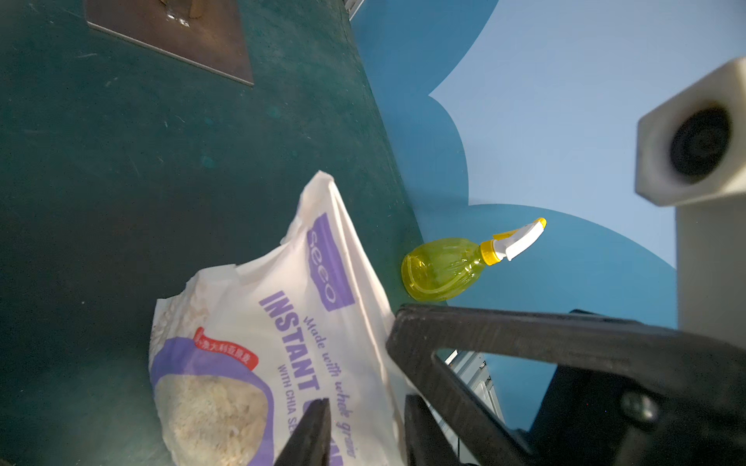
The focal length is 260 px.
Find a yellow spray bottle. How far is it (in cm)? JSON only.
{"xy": [444, 266], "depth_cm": 38.8}
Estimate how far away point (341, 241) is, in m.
0.091
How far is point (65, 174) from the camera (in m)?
0.188
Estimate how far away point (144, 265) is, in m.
0.206
